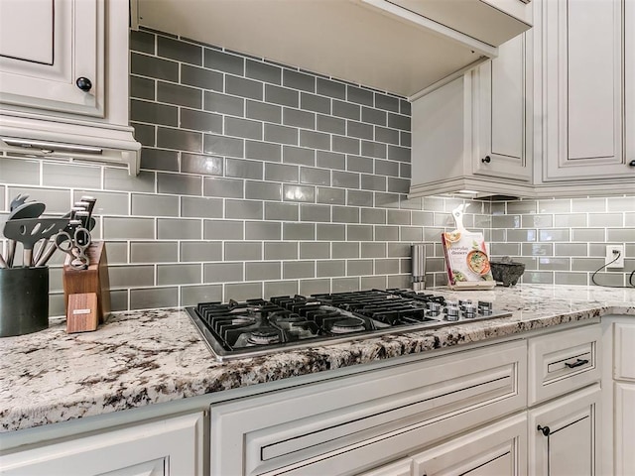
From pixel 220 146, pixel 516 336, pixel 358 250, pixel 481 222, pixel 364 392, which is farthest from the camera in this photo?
pixel 481 222

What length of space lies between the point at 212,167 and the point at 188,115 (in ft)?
0.61

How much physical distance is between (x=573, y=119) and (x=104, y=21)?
1.81 metres

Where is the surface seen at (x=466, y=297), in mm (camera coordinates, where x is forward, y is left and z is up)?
(1397, -612, -246)

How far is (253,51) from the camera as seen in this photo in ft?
4.07

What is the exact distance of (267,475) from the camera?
0.64m

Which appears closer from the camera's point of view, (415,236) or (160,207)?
(160,207)

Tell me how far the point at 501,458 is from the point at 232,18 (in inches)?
60.0

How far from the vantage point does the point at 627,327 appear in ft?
4.00

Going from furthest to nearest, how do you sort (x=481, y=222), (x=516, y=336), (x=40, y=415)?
(x=481, y=222), (x=516, y=336), (x=40, y=415)

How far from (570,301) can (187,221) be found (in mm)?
1422

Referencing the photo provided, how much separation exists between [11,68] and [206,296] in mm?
770

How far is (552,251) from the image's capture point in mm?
1840

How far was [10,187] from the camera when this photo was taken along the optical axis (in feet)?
3.07

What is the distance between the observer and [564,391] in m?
1.10

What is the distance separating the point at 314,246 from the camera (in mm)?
1390

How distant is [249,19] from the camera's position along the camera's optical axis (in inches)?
42.6

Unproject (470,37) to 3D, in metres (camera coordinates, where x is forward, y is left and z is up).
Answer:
(1.22, -0.55, 0.72)

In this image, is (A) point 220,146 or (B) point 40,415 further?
(A) point 220,146

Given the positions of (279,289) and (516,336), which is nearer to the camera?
(516,336)

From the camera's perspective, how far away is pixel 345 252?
1.46 m

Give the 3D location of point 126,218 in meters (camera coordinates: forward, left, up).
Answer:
(1.07, 0.60, 0.06)

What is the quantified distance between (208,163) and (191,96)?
9.0 inches
